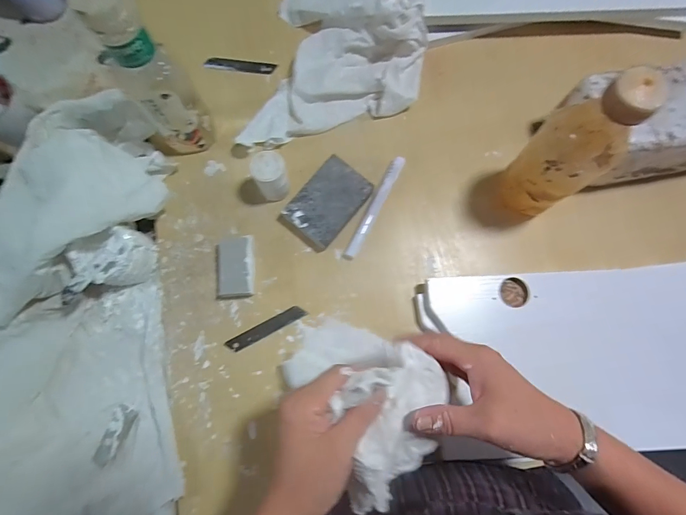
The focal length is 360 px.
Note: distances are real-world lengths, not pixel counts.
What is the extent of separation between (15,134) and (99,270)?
9.38 inches

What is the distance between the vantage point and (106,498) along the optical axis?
0.403 m

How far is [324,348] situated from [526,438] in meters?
0.230

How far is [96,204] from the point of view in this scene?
0.388 m

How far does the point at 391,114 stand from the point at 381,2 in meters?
0.126

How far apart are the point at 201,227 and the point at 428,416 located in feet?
1.118

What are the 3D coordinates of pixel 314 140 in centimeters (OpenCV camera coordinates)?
(-3.8, -15.4, 47.9)

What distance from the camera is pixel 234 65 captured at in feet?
1.641

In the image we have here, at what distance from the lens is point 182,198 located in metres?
0.461

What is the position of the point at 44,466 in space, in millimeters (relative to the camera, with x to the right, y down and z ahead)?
(-332, 232, 402)

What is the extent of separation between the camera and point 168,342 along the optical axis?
0.427 meters

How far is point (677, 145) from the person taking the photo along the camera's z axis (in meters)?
0.385

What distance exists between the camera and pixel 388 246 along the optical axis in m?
0.454

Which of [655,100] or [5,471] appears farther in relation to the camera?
[5,471]

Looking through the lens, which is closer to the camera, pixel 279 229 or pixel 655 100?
pixel 655 100

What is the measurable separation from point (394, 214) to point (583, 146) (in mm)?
211

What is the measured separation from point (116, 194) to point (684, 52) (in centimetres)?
81.4

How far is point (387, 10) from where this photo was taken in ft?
1.410

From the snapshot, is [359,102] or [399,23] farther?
[359,102]

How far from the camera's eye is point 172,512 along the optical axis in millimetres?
398

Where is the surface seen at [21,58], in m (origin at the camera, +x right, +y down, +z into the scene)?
(-0.449, -0.278, 0.506)
